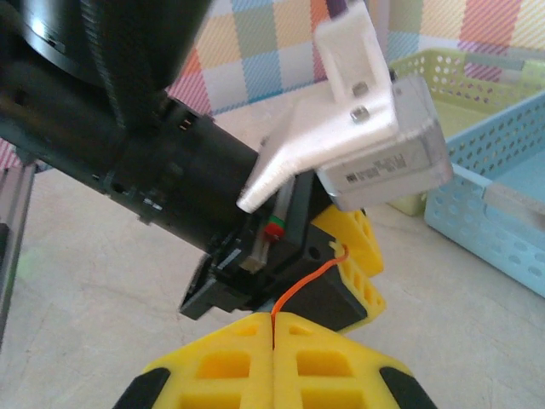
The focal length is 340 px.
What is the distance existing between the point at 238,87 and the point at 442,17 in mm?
403

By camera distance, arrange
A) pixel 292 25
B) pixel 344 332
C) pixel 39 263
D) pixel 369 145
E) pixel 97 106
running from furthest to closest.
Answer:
pixel 292 25 → pixel 39 263 → pixel 344 332 → pixel 97 106 → pixel 369 145

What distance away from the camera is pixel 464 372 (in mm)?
225

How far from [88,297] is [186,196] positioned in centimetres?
25.2

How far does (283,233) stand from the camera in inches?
5.22

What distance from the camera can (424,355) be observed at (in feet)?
0.781

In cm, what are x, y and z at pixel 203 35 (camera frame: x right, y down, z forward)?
(-12.4, -32.4, 63.2)

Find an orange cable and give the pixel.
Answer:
(306, 280)

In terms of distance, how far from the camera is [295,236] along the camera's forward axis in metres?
0.133

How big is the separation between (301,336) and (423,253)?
0.895 ft

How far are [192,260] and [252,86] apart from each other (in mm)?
499

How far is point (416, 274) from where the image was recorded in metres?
0.294

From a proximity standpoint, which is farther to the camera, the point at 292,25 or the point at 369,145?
the point at 292,25

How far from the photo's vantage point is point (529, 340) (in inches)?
9.27

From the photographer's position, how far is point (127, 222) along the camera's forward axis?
0.416 m

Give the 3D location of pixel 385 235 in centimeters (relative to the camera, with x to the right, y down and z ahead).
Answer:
(11.8, 3.0, 33.6)

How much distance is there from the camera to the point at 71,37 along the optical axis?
10.0 centimetres

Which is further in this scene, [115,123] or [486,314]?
[486,314]
